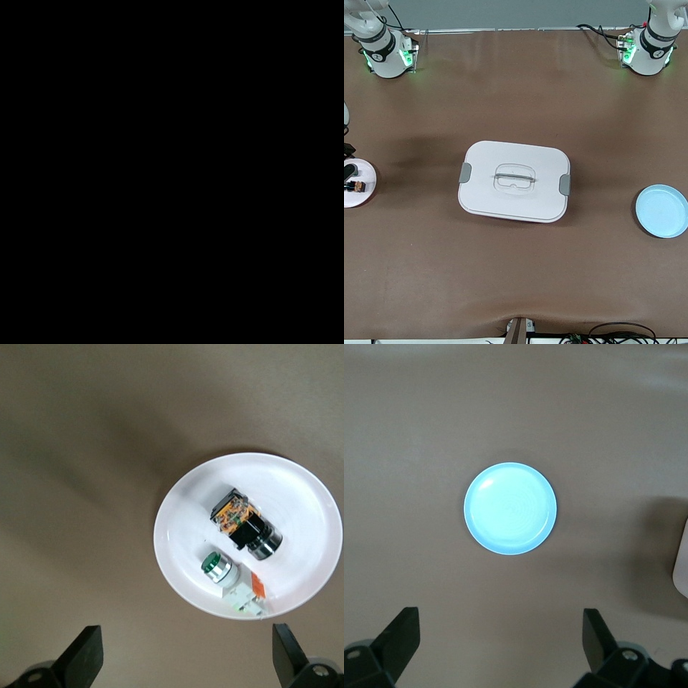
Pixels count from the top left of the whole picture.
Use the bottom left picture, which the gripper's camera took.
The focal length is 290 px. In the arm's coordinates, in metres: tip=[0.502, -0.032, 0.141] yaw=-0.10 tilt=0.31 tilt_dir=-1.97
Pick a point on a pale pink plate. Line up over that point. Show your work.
Pale pink plate: at (301, 512)
Where the gripper would land: (206, 527)
Gap right in the picture ~ 0.093 m
Gap up in the picture ~ 0.018 m
Picture right, in the arm's axes = (cos(yaw), sin(yaw)) = (cos(-0.10), sin(-0.10)) = (0.995, -0.100)
Picture up, in the arm's axes = (-sin(yaw), cos(yaw)) = (0.100, 0.995)
Move = gap right * picture right + gap up * picture up = 0.093 * (0.995, -0.100) + 0.018 * (0.100, 0.995) = (0.094, 0.009) m
New position = tip + move = (0.502, -0.032) + (0.094, 0.009) = (0.596, -0.023) m
Length of the move = sqrt(0.094**2 + 0.009**2) = 0.094 m
Lined up before moving (within 0.02 m)? 0.094 >= 0.02, so no
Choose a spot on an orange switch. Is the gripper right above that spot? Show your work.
Orange switch: at (243, 525)
Where the gripper would land: (206, 527)
Gap right in the picture ~ 0.036 m
Gap up in the picture ~ 0.016 m
Picture right, in the arm's axes = (cos(yaw), sin(yaw)) = (cos(-0.10), sin(-0.10)) = (0.995, -0.100)
Picture up, in the arm's axes = (-sin(yaw), cos(yaw)) = (0.100, 0.995)
Move = gap right * picture right + gap up * picture up = 0.036 * (0.995, -0.100) + 0.016 * (0.100, 0.995) = (0.037, 0.012) m
New position = tip + move = (0.502, -0.032) + (0.037, 0.012) = (0.539, -0.020) m
Length of the move = sqrt(0.037**2 + 0.012**2) = 0.039 m
Lined up (within 0.02 m)? 0.039 >= 0.02, so no
